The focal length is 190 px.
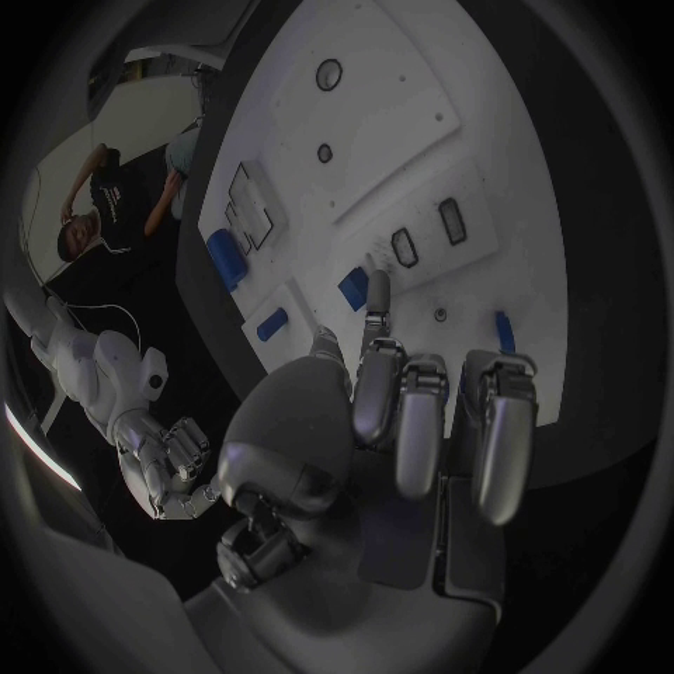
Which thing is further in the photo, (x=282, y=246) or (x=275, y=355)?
(x=275, y=355)

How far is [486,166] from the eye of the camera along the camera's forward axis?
0.263 ft

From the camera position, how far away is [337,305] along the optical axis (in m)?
0.189

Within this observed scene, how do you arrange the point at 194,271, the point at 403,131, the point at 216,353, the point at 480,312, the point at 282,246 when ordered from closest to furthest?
the point at 403,131 → the point at 480,312 → the point at 282,246 → the point at 194,271 → the point at 216,353

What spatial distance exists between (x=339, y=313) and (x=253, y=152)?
168 millimetres

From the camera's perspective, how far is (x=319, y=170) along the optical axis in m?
0.129

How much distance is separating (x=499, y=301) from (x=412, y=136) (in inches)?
4.36

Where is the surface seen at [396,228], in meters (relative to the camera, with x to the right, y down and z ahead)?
(0.040, -0.062, 0.123)

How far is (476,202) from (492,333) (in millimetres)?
82

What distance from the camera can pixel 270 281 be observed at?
0.223 metres

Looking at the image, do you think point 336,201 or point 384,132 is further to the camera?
point 336,201

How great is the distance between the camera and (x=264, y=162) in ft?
0.499

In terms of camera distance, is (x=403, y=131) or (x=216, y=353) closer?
(x=403, y=131)

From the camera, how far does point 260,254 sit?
21.1 centimetres

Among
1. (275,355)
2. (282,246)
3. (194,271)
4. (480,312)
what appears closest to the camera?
(480,312)

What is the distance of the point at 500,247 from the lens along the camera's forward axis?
97 millimetres

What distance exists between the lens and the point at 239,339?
1.145 feet

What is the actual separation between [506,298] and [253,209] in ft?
0.761

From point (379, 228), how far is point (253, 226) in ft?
0.428

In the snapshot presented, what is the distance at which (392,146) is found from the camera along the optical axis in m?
0.098

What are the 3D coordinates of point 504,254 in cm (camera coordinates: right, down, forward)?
(11.4, -4.5, 9.7)

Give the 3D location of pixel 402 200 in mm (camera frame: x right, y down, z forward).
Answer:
(42, -75, 112)

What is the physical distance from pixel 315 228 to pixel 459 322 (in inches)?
5.54
